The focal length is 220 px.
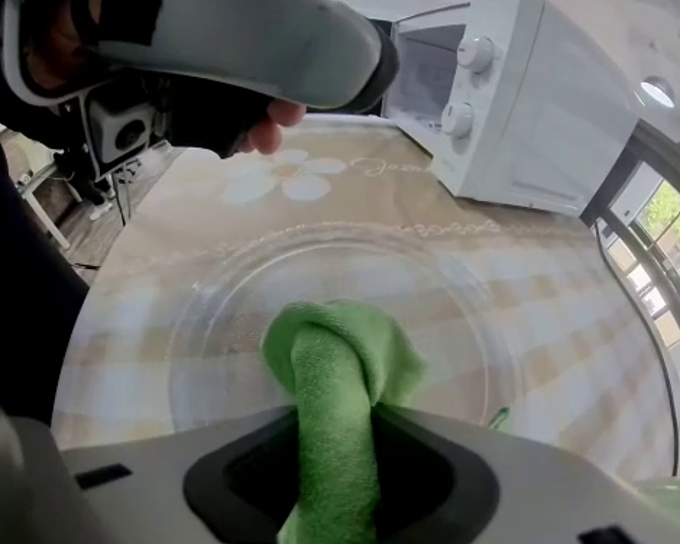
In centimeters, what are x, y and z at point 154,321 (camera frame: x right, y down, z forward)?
(-14.9, 3.6, 14.1)

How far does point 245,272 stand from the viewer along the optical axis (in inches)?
6.91

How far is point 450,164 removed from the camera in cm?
24.5

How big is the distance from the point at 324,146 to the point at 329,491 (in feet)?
1.451

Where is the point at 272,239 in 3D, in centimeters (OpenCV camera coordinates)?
(-6.3, -3.2, 20.3)

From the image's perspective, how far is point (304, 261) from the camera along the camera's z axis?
0.186 meters

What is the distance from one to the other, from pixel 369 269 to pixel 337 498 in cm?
15.4

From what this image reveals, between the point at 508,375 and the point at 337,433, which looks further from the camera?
the point at 508,375

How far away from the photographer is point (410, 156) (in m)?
0.364

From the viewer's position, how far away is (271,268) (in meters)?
0.180

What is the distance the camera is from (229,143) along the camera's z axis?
0.097m

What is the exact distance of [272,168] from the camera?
31.0cm

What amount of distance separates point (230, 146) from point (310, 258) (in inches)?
4.25

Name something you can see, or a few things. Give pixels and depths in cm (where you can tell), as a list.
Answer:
- beige checked tablecloth (599, 350)
- white microwave oven (531, 91)
- bunched green microfibre cloth (340, 360): 9.3 cm
- clear round glass turntable plate (200, 314)

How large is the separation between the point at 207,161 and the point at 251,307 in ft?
1.118

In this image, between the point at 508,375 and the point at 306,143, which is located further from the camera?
the point at 306,143

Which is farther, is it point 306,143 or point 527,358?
point 306,143

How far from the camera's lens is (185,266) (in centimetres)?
18.0
